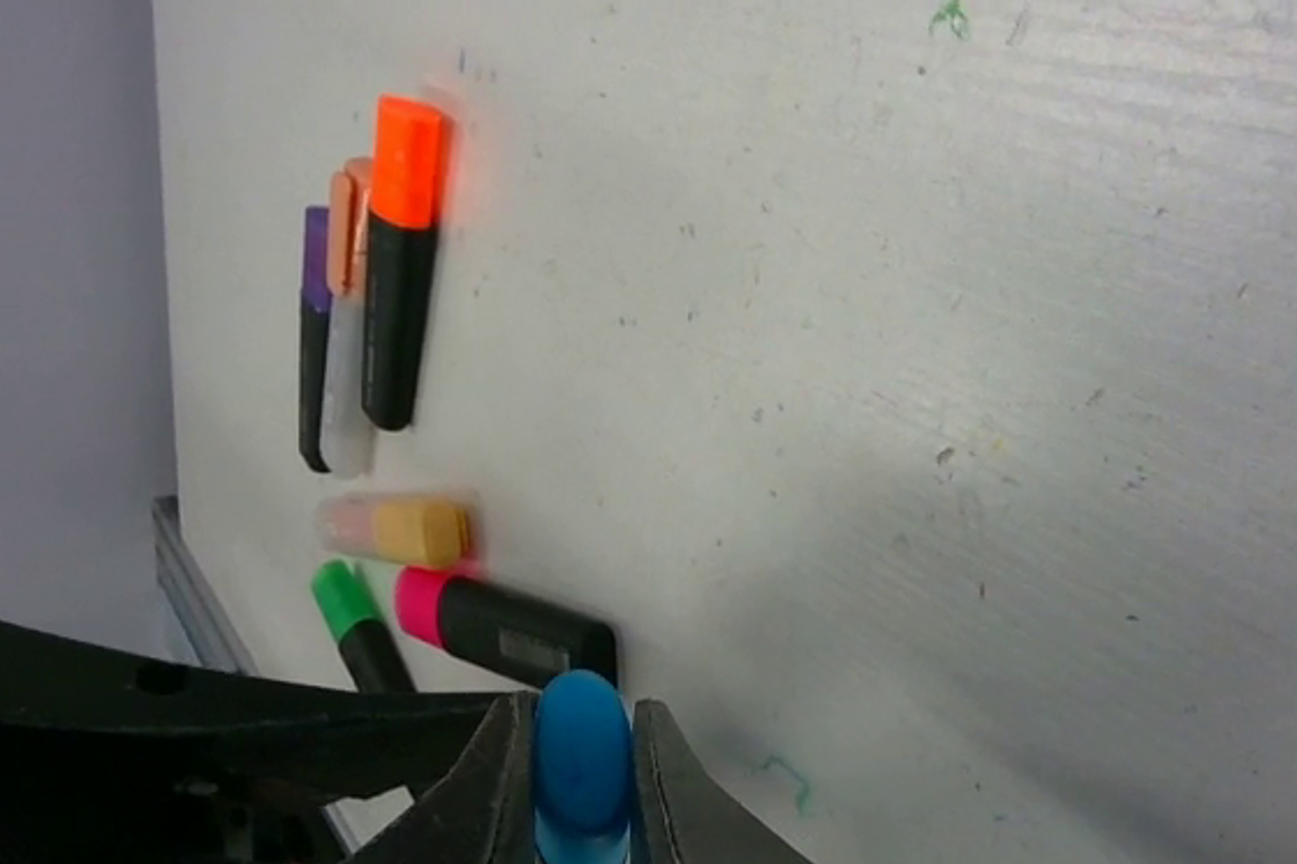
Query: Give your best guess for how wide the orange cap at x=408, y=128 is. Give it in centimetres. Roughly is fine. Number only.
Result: 2
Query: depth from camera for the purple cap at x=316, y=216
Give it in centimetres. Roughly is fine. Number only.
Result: 33
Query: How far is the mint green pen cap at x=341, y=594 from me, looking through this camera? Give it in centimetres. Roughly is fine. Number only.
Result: 37
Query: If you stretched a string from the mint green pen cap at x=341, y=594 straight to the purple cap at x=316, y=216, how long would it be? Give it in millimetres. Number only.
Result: 146
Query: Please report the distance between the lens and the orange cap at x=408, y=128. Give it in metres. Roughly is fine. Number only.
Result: 0.26
